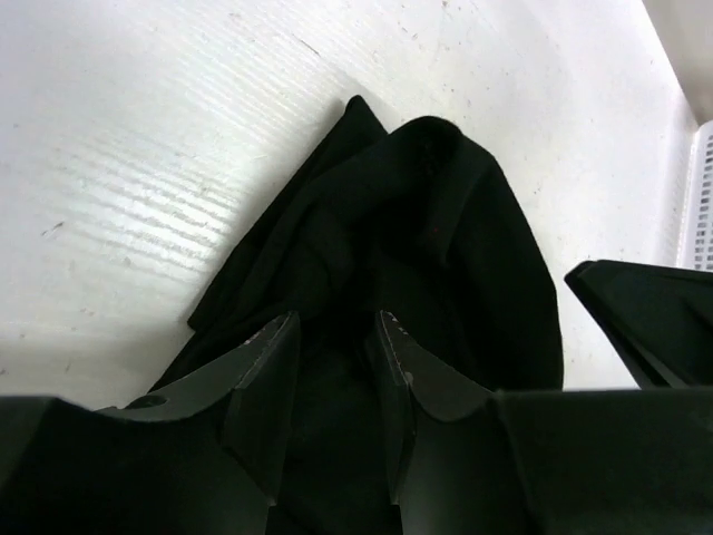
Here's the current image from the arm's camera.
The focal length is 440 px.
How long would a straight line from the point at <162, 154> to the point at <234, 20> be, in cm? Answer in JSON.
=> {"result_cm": 5.7}
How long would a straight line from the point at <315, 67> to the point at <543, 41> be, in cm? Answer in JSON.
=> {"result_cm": 20.2}
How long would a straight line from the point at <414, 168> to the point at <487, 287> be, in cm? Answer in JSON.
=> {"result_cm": 5.7}
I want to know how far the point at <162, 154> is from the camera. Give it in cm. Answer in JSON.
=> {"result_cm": 14.1}
